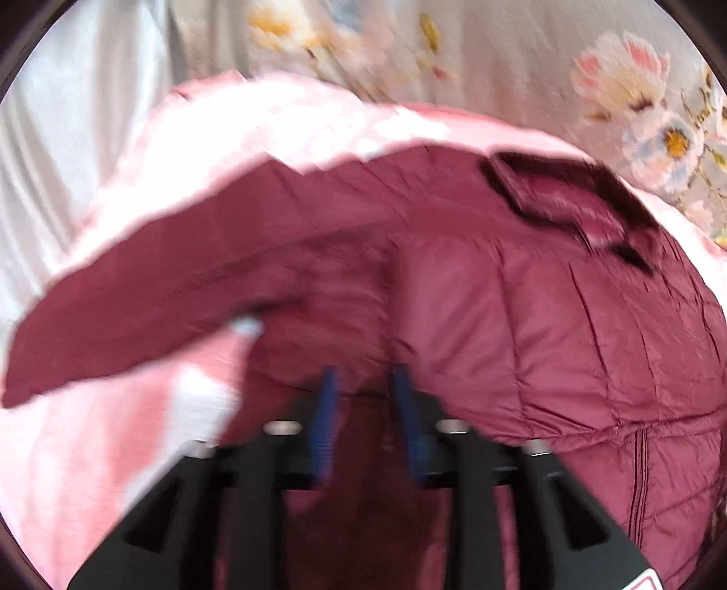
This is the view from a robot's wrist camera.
> What's the depth to the maroon jacket at (522, 318) (meters)? Leave out the unit.
0.144
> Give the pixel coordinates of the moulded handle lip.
Can't see any moulded handle lip
> Find the distance between point (375, 520) and the camera. [meters] Leave out the unit.
0.090
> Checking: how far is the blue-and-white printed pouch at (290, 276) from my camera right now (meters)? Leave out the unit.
Not visible
> What's the distance from my viewpoint to point (283, 368) (meters)? Leave out the unit.
0.127
